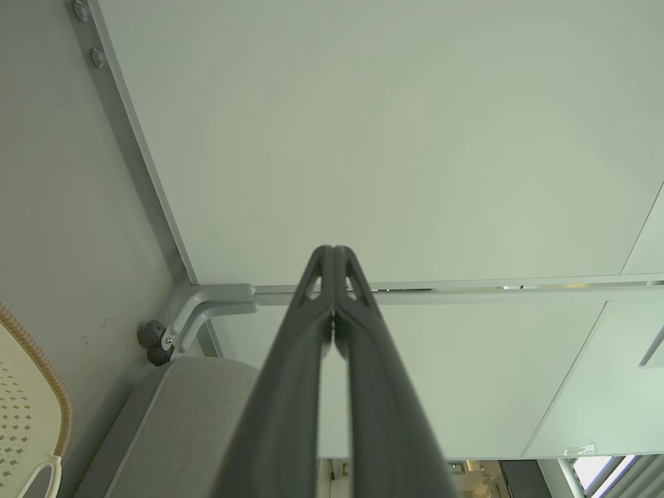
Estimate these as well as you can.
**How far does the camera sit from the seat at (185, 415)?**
0.647m.

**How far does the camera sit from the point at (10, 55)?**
0.470m.

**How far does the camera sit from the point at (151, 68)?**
0.618m.

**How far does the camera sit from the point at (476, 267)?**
0.865m.

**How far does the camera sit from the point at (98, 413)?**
0.648m.

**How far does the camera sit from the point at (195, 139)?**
0.696m.

